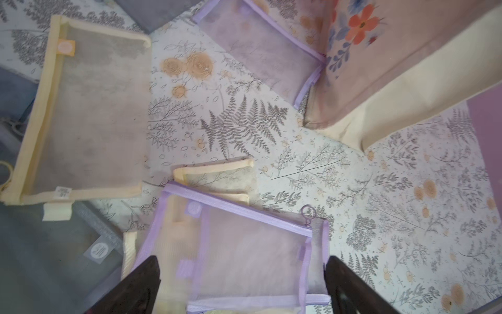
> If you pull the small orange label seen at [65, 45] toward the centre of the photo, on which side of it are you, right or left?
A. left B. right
B.
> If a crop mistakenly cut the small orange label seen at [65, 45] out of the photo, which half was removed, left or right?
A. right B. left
B.
